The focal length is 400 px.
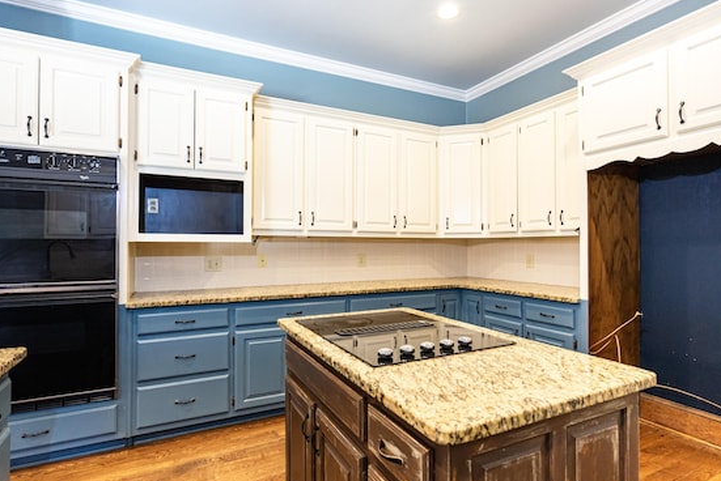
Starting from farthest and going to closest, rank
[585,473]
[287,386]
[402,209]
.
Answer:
1. [402,209]
2. [287,386]
3. [585,473]

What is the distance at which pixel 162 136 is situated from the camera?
2.70 metres

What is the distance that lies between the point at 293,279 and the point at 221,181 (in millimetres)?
1053

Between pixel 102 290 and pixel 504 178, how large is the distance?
3070 millimetres

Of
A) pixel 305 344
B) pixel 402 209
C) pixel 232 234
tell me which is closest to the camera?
pixel 305 344

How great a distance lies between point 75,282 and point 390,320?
1814 mm

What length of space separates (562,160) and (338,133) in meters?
1.76

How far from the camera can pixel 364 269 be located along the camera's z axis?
3821 mm

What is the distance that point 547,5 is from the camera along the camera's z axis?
8.86 feet

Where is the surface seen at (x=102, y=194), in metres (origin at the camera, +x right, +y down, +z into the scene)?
(-1.51, -0.27, 2.40)

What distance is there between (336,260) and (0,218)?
7.51 feet

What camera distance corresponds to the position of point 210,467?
2.31 m

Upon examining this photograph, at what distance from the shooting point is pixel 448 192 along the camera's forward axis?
3759 millimetres

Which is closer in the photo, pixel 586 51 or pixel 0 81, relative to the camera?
pixel 0 81

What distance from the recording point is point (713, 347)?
8.05ft

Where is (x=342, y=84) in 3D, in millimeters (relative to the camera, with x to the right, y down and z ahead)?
(-164, -1437, 3684)

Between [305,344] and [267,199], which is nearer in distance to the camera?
[305,344]

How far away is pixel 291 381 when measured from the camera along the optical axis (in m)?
1.75

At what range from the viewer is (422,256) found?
410 centimetres

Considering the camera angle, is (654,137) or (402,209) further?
(402,209)

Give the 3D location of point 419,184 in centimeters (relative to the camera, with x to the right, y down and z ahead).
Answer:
(55, -52, 371)

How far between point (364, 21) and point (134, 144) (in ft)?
5.92

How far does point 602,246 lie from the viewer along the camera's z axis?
2674mm
